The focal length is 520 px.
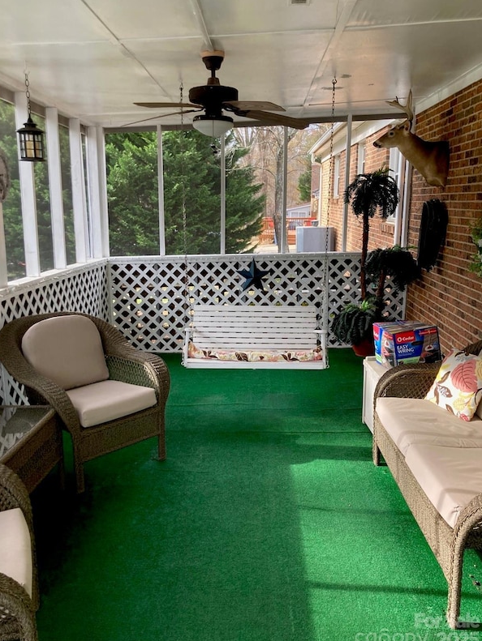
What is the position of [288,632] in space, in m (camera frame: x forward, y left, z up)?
(2.02, -0.18, -1.20)

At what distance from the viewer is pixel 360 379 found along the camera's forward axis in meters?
4.99

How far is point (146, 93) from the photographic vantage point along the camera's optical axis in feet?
15.1

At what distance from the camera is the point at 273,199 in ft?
20.5

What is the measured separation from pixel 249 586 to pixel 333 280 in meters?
4.19

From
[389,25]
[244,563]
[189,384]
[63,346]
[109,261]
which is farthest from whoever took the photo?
[109,261]

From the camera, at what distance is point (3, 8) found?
8.25 ft

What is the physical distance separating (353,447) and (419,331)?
0.91 metres

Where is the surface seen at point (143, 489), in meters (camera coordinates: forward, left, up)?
(3.06, 0.57, -0.99)

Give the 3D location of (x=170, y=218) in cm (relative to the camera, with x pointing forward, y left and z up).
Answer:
(711, 96, 140)

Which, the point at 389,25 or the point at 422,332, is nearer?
the point at 389,25

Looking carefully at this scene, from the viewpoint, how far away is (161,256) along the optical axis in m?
5.94

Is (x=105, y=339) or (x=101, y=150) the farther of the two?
(x=101, y=150)

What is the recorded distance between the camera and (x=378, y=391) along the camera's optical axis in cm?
322

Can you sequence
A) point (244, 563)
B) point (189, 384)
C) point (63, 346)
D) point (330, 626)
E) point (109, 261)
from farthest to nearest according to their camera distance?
point (109, 261)
point (189, 384)
point (63, 346)
point (244, 563)
point (330, 626)

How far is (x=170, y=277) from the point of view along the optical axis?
5933 millimetres

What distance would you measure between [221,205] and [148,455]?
3363 mm

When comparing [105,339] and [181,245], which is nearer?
[105,339]

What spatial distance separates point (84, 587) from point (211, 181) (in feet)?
16.4

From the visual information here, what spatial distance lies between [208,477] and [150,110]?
3868 mm

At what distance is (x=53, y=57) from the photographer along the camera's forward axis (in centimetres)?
335

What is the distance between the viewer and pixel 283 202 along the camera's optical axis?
19.7 ft

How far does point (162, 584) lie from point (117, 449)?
104cm
